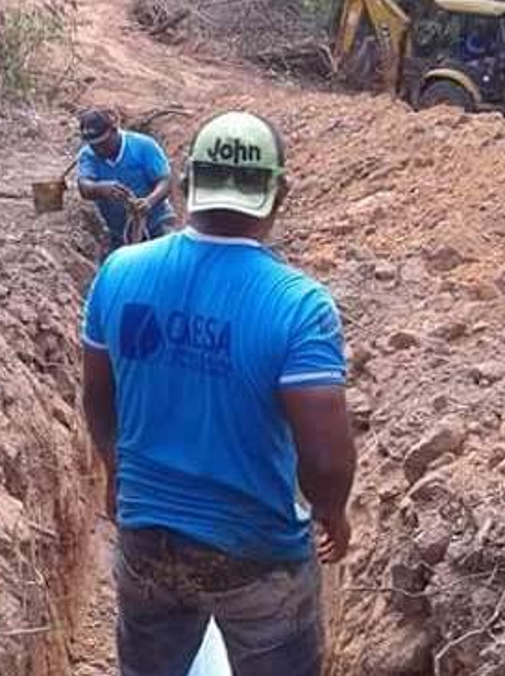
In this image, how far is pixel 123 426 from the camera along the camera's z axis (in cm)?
384

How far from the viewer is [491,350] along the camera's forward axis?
589cm

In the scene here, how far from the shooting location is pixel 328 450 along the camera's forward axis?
11.5 ft

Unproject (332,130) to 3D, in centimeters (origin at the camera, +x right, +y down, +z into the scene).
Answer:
(73, -190, 1280)

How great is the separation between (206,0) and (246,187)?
20930 mm

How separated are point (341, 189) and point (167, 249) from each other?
7.07m

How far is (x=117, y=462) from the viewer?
398 cm

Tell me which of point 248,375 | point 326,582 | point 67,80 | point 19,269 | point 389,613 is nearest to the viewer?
point 248,375

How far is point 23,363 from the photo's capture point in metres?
6.59

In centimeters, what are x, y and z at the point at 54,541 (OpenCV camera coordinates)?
(-83, 85, 568)

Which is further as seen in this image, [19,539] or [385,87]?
[385,87]

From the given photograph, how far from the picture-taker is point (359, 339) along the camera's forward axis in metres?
6.96

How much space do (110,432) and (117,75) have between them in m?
14.8

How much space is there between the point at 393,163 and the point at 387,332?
381 cm

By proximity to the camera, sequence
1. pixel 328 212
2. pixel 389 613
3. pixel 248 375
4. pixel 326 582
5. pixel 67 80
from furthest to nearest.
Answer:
pixel 67 80 > pixel 328 212 > pixel 326 582 > pixel 389 613 > pixel 248 375

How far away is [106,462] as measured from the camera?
13.5ft

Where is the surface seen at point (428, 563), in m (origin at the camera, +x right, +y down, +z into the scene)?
(0.53, 0.68, 4.14)

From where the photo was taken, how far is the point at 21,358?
667cm

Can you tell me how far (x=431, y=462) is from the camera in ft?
15.9

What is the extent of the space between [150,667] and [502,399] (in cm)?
183

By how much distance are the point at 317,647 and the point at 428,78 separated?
12946mm

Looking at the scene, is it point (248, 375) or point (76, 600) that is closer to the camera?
point (248, 375)

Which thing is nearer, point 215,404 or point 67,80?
point 215,404
